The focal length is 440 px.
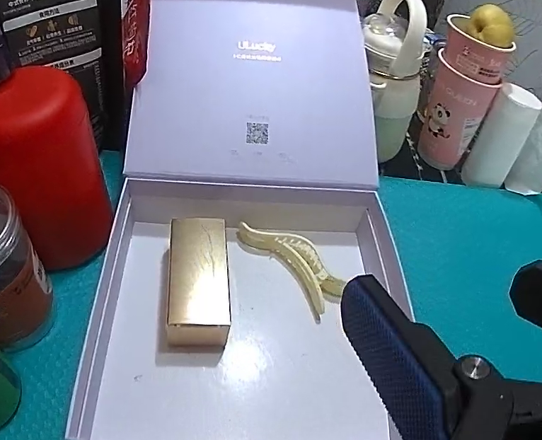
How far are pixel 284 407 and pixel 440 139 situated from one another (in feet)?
1.158

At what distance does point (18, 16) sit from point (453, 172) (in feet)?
1.687

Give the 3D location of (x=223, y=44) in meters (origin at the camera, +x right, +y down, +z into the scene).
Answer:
(-0.041, -0.164, 0.381)

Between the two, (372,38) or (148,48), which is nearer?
(148,48)

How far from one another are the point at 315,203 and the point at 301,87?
10.5cm

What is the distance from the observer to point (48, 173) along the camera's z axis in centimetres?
26.9

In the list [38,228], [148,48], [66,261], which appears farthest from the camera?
[148,48]

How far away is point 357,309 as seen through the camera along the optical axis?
112 millimetres

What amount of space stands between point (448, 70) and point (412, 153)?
0.129m

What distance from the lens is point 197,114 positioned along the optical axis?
1.192 feet

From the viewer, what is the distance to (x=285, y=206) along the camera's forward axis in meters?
0.382

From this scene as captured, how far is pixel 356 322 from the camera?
4.43 inches

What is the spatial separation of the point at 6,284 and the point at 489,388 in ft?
0.878

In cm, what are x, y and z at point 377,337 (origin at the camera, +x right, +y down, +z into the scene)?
(2.7, 2.9, 10.1)

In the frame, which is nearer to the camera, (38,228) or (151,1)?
(38,228)

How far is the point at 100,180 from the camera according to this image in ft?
1.075

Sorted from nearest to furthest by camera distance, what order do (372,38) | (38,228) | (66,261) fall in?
(38,228)
(66,261)
(372,38)

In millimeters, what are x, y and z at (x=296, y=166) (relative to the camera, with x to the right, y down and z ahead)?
(22, -45, 370)

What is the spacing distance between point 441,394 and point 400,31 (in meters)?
0.404

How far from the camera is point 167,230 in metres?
0.384

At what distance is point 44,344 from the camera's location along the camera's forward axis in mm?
291

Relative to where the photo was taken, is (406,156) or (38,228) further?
(406,156)

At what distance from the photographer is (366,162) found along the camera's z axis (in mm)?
382
